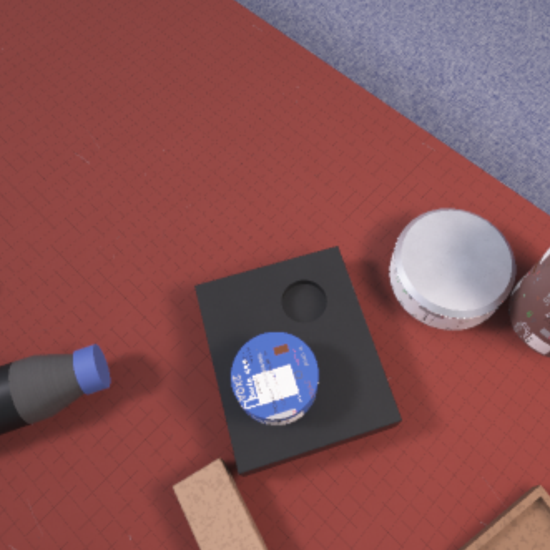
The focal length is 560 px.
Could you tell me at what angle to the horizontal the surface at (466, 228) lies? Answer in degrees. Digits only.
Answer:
0
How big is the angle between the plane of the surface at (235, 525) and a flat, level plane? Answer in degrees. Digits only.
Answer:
0
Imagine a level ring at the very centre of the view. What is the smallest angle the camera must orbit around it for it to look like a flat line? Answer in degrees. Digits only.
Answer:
67
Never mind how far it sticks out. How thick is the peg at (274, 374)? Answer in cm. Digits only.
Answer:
5.3
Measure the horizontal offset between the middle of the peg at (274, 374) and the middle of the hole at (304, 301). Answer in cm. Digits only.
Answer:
5.8
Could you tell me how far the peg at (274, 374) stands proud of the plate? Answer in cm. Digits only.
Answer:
2.4
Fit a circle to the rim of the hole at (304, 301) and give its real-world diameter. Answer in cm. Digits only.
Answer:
3.1
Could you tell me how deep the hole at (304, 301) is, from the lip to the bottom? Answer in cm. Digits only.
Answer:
0.7
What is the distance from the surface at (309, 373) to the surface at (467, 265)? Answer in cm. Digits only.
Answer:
13.7
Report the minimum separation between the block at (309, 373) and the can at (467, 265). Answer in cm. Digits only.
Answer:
3.2
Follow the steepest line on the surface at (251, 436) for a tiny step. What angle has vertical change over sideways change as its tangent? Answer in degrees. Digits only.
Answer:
0
